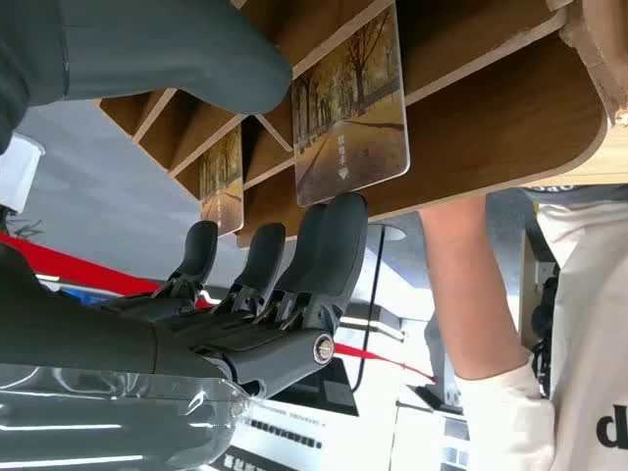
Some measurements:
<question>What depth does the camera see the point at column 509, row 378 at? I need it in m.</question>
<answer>Approx. 0.424 meters</answer>
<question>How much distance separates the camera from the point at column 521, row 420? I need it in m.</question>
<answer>Approx. 0.425 meters</answer>
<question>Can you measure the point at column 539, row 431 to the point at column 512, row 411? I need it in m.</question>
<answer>Approx. 0.034 meters</answer>
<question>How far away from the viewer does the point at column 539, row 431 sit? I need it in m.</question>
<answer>Approx. 0.426 meters</answer>
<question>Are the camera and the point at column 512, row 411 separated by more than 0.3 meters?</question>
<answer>Yes</answer>
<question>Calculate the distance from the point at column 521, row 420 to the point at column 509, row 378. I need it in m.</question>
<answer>Approx. 0.045 meters</answer>
